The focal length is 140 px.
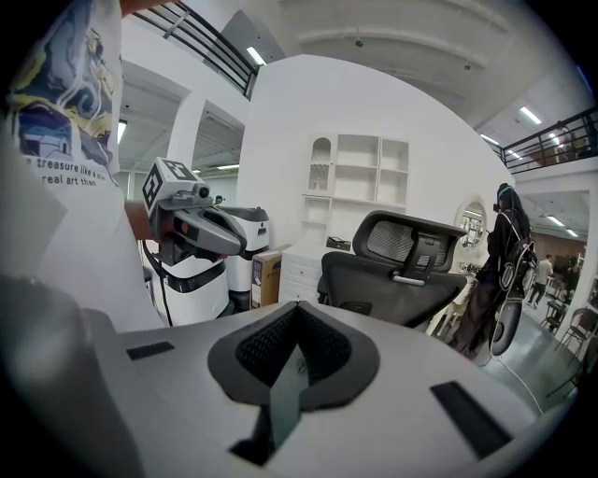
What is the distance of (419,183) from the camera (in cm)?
114.3

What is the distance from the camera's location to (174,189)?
0.155m

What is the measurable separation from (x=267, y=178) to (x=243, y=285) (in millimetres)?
1316

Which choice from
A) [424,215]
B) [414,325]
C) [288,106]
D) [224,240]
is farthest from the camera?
[288,106]

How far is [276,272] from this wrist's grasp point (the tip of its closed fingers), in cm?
120.2

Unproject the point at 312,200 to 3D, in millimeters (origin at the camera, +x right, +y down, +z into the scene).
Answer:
(142, -376, 1467)

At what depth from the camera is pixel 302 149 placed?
5.000 feet

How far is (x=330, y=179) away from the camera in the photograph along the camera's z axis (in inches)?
49.92

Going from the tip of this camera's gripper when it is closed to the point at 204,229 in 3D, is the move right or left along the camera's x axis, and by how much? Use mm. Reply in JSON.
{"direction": "left", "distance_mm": 108}

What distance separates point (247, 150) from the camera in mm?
1831

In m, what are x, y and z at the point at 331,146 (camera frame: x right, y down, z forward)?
(0.310, -0.868, 1.218)

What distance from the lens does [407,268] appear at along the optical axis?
0.981 feet

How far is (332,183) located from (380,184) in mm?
526

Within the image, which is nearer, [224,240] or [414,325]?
[224,240]

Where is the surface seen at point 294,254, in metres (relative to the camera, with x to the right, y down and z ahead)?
(-0.035, 0.150, 1.119)

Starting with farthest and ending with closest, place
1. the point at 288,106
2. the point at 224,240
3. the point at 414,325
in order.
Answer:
the point at 288,106 → the point at 414,325 → the point at 224,240

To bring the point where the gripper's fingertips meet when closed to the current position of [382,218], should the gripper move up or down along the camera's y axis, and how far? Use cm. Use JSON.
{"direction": "up", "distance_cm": 9.7}

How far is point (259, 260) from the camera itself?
1.146 metres

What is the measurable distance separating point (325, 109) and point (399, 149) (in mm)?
976

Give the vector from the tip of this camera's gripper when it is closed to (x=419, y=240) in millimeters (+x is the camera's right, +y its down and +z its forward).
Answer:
(280, -42, 159)

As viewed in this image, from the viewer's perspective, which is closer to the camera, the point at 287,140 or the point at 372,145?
the point at 372,145

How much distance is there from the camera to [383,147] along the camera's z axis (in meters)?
1.174

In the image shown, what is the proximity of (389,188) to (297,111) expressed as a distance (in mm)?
1473

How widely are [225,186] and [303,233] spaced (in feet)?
14.103

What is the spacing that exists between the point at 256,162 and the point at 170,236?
6.382 ft

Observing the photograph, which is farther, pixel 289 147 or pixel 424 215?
pixel 289 147

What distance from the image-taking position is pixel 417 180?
1.146 meters
